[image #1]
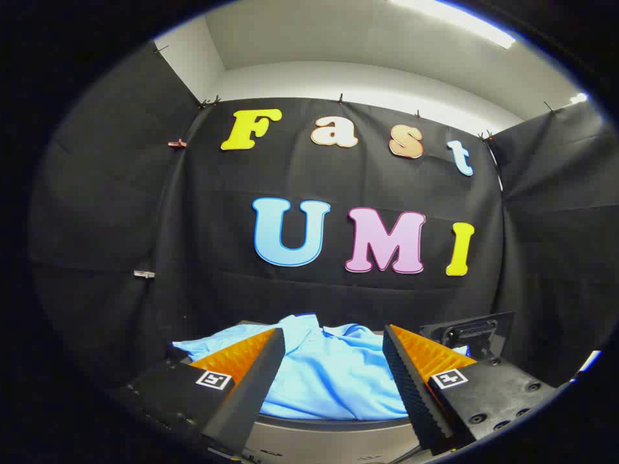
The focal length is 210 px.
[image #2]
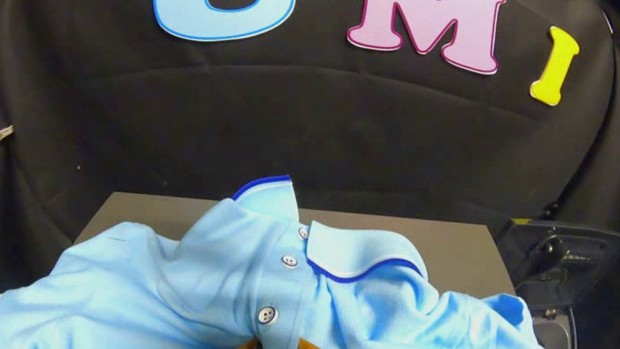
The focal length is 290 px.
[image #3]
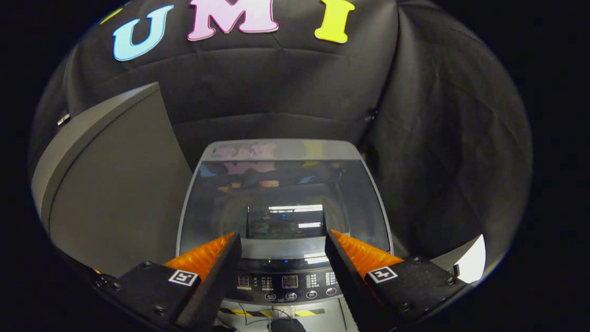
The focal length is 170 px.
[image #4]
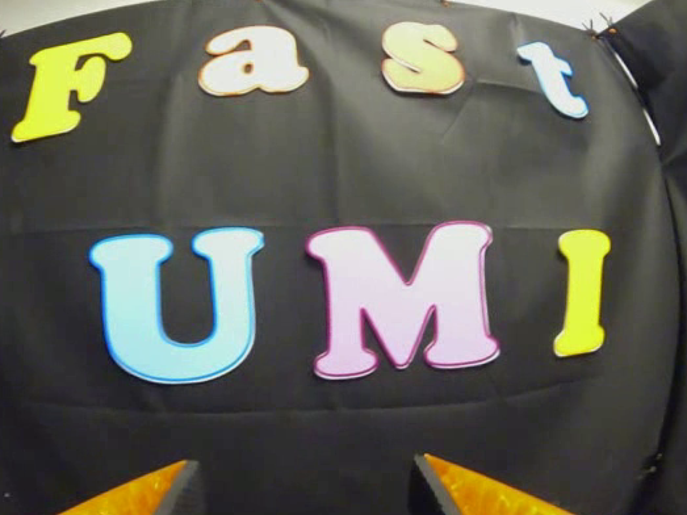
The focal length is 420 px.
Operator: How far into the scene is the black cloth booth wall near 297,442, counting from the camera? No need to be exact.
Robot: In camera coordinates, the black cloth booth wall near 297,442 has a depth of 0.73 metres.
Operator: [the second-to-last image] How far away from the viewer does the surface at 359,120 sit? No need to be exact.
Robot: From the lens, the surface at 359,120 is about 0.93 metres away.
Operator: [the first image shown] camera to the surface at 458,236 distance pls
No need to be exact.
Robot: Looking through the camera, the surface at 458,236 is about 0.88 metres away.
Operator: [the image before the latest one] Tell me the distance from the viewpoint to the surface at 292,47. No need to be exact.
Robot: The camera is separated from the surface at 292,47 by 0.55 metres.
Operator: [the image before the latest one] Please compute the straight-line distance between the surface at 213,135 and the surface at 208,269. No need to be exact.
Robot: The actual distance between the surface at 213,135 and the surface at 208,269 is close to 0.87 metres.
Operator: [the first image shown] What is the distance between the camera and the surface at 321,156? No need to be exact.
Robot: Along the camera's viewing axis, the surface at 321,156 is 0.93 metres out.
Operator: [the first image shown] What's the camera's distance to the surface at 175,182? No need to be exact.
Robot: The surface at 175,182 appears at a camera distance of 0.86 metres.
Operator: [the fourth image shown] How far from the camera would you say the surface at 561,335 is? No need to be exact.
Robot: From where the picture was taken, the surface at 561,335 is about 0.83 metres away.
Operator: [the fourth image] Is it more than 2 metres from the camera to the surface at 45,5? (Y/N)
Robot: N.
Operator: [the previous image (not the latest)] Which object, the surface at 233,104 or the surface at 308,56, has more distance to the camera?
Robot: Of the surface at 233,104 and the surface at 308,56, the more distant from the viewpoint is the surface at 233,104.
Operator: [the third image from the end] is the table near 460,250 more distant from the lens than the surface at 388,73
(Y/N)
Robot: N.
